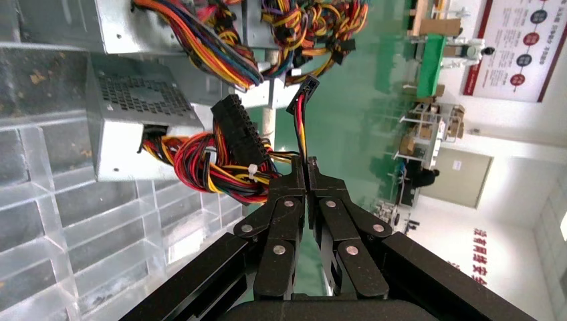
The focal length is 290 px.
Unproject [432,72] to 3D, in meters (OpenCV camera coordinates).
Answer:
(2.711, -1.682, 5.346)

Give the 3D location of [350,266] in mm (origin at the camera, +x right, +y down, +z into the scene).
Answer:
(19, 30, 85)

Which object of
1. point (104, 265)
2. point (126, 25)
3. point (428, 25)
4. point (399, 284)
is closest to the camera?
point (399, 284)

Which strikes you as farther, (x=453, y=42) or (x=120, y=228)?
(x=453, y=42)

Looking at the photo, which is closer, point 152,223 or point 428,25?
point 152,223

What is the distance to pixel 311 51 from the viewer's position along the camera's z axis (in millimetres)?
419

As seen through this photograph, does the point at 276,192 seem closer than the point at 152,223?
Yes

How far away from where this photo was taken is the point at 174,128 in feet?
0.898

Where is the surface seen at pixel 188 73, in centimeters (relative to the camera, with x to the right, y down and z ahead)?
(-13.1, -12.3, 39.4)

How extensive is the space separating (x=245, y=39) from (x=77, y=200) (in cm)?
28.3

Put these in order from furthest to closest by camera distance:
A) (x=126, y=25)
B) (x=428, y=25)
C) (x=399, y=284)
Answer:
(x=428, y=25)
(x=126, y=25)
(x=399, y=284)

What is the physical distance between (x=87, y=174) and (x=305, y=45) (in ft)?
1.034

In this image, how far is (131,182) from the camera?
1.329 feet

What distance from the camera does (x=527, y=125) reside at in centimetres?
597.0

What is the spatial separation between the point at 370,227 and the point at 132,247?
0.420 metres

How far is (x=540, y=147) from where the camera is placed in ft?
19.256

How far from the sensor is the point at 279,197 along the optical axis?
0.125 meters

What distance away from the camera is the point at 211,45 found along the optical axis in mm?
266

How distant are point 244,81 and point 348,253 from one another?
0.245m

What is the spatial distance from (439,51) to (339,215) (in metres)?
6.046

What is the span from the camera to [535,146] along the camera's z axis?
590.3cm

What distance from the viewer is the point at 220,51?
0.273 m

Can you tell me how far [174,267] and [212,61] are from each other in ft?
1.218
